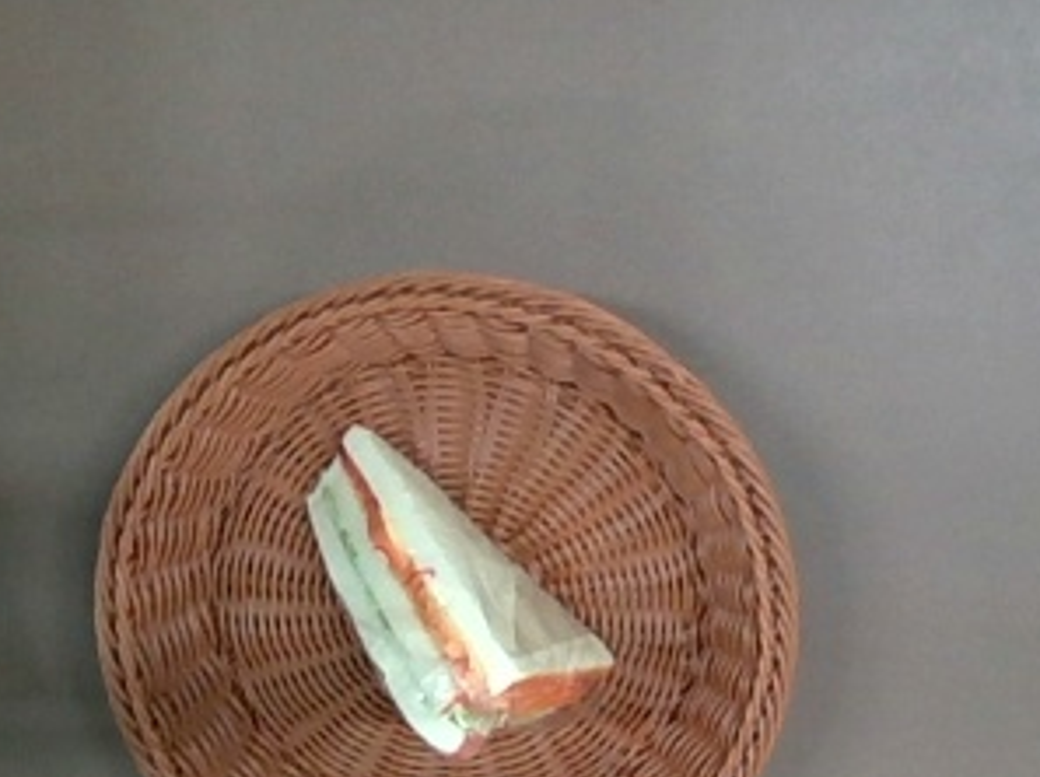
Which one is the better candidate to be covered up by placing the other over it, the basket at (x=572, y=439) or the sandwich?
The sandwich
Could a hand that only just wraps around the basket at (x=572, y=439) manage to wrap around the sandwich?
Yes
